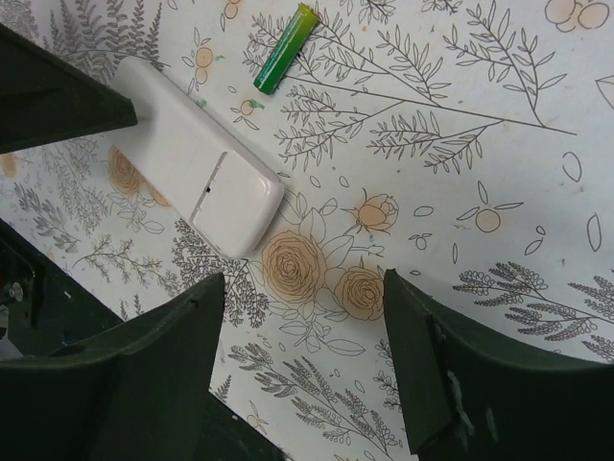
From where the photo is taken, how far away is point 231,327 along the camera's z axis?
0.23m

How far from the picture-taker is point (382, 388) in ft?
0.60

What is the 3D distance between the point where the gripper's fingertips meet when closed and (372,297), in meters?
0.04

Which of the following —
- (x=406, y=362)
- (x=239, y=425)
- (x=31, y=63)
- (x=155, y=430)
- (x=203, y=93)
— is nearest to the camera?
(x=155, y=430)

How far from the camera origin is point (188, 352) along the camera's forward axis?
0.10 metres

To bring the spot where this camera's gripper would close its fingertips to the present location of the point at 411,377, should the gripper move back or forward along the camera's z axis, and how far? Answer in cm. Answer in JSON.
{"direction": "back", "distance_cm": 3.8}

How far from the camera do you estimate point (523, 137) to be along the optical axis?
0.14m

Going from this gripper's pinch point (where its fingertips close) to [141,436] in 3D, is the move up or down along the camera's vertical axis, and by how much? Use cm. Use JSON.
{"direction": "down", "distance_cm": 2.2}

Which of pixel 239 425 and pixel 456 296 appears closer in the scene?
pixel 456 296

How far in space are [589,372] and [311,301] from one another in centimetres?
15.8

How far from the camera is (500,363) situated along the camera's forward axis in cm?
6.3

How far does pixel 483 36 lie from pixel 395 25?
0.04 metres

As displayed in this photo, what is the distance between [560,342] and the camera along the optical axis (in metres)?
0.14

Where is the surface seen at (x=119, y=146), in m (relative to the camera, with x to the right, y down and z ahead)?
(-0.116, -0.054, 0.231)

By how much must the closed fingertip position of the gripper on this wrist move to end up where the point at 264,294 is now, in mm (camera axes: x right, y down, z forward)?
(-23, 14, 62)

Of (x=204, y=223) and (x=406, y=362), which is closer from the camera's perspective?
(x=406, y=362)

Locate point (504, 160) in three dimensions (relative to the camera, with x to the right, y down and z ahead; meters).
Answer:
(0.075, -0.028, 0.143)

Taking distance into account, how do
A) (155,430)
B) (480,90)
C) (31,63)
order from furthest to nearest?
(31,63) → (480,90) → (155,430)

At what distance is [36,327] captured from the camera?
36.5cm

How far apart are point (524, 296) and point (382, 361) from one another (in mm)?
70

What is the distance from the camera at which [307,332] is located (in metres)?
0.20

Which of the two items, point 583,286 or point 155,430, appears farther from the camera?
point 583,286

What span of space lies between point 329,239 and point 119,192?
16.9 centimetres

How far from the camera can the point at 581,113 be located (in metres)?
0.13

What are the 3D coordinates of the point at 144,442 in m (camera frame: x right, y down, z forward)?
(-0.034, 0.043, 0.078)

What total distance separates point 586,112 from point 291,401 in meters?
0.19

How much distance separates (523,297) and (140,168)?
0.21 metres
